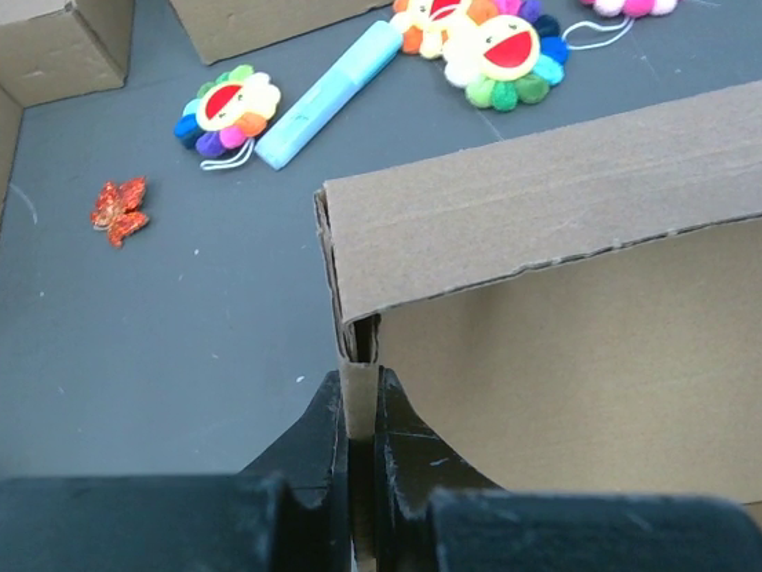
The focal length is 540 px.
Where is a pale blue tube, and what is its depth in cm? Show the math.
Pixel: (368, 57)
Edge pixels: (263, 160), (395, 29)
Span in the image = √((395 − 263)² + (160 − 29)²) = 186 px
True span ≈ 11.8 cm
Depth = focal length × true span ÷ span in the image = 540 × 11.8 ÷ 186 = 34.3 cm
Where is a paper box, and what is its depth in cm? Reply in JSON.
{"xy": [572, 292], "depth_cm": 16.6}
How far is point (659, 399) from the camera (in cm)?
18.9
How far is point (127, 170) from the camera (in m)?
0.359
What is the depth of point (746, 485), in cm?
21.5
